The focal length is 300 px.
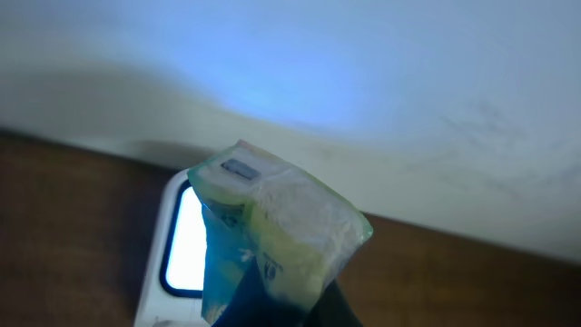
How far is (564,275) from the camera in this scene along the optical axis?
526 millimetres

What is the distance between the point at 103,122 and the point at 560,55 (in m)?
0.334

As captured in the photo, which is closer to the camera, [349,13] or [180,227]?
[349,13]

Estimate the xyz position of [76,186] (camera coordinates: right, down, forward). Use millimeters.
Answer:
(-192, 22, 266)

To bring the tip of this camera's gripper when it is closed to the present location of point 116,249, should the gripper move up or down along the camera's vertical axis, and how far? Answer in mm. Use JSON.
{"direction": "down", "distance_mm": 41}

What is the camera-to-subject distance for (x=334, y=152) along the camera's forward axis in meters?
0.277

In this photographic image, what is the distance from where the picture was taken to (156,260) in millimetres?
203

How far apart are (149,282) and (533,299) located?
56.5cm

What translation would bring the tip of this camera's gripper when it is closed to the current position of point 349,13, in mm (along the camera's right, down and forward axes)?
(34, -116, 65)

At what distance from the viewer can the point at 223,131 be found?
10.12 inches

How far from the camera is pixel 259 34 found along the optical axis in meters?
0.173

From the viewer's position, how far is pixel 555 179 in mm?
301

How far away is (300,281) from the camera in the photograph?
6.7 centimetres

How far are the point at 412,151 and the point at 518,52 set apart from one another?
112mm

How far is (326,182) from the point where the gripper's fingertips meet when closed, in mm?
238

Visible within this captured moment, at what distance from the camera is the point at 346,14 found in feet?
0.527

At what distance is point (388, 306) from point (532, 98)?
26.2 cm

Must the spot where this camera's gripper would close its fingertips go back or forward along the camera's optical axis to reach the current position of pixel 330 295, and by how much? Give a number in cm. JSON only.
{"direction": "back", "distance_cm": 2.8}

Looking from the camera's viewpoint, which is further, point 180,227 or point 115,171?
point 115,171

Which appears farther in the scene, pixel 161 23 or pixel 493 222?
pixel 493 222

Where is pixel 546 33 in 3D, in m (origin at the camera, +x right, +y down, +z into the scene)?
(0.145, -0.072, 0.164)

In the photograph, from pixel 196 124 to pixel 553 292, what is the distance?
62.9 centimetres

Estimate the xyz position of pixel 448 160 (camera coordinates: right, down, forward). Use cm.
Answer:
(15.2, -0.2, 27.9)

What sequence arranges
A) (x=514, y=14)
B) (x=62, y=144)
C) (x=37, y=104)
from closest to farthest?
1. (x=514, y=14)
2. (x=37, y=104)
3. (x=62, y=144)

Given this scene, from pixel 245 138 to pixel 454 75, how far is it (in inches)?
6.62

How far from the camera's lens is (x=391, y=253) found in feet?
1.259

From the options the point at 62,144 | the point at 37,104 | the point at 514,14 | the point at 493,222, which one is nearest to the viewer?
the point at 514,14
